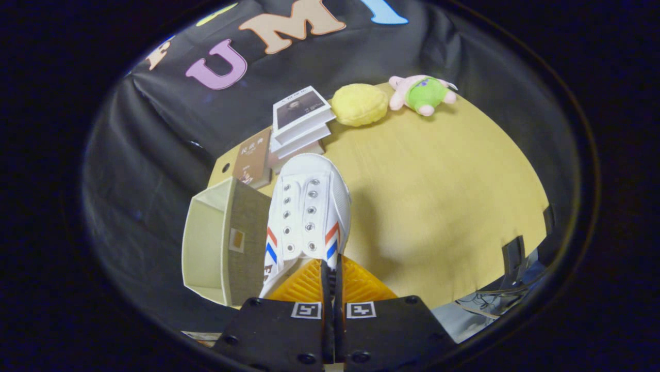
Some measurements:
Point to a white canvas low-top shoe.
[312, 206]

Which is further off, the beige fabric storage box or the spot at [198, 145]?
The spot at [198, 145].

Where along the depth axis is the spot at [403, 226], counting from the camera? No need to be exact.
~30 centimetres.

Point to the yellow round plush cushion, then give the depth in centimetres.
[359, 105], 38 centimetres

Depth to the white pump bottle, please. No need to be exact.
No white pump bottle in this image.

